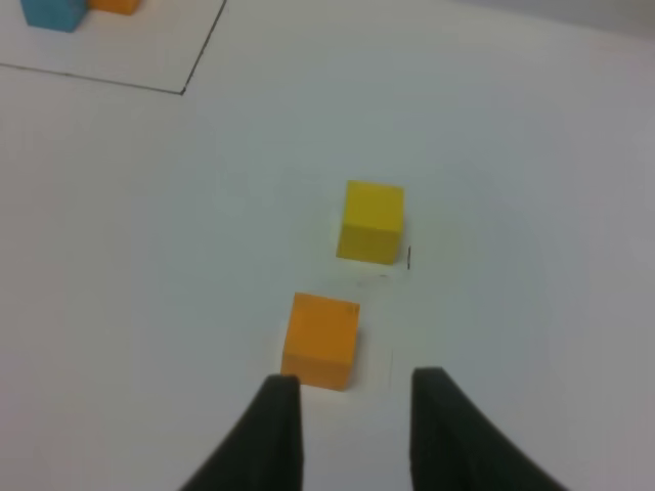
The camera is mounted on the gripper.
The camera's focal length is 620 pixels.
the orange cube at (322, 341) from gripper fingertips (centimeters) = 23.5
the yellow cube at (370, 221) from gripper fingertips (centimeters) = 29.5
